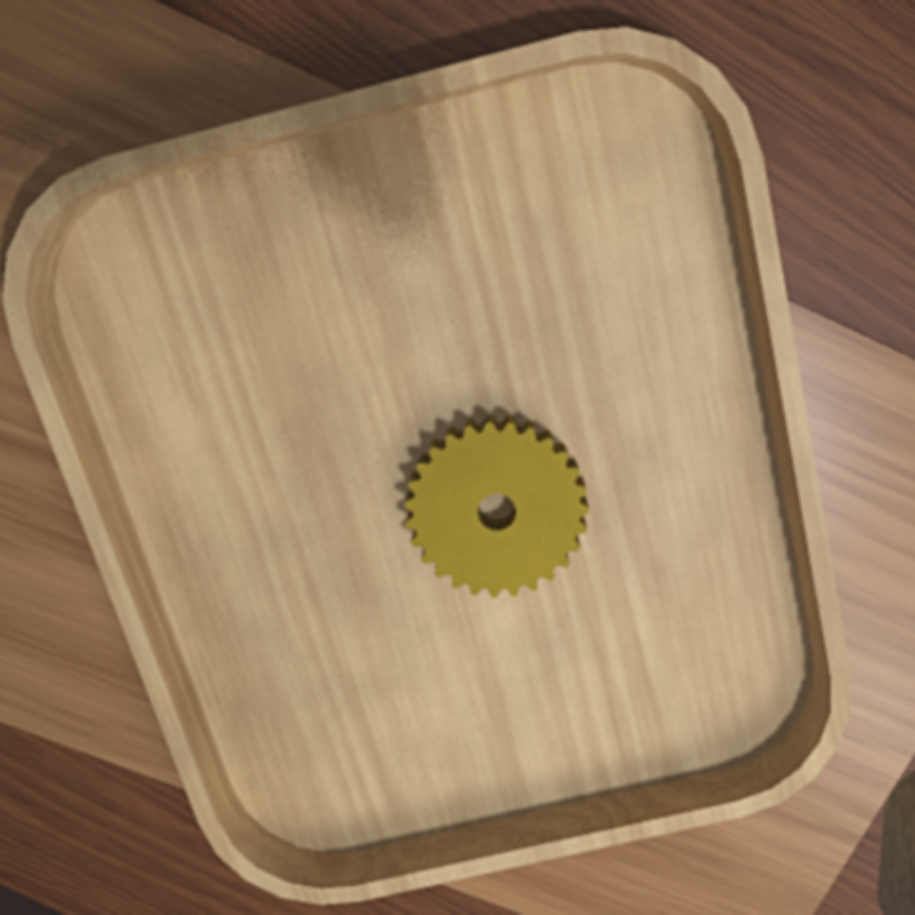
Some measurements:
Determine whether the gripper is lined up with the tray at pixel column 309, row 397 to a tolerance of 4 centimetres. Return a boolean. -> false
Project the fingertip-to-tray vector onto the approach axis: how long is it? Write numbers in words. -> twenty centimetres
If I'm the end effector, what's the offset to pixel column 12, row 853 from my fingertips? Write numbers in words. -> left seventeen centimetres / down fifteen centimetres / forward twenty-two centimetres
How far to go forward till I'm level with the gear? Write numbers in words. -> nineteen centimetres
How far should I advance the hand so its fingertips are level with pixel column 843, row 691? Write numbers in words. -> nineteen centimetres
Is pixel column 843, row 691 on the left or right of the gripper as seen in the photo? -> right
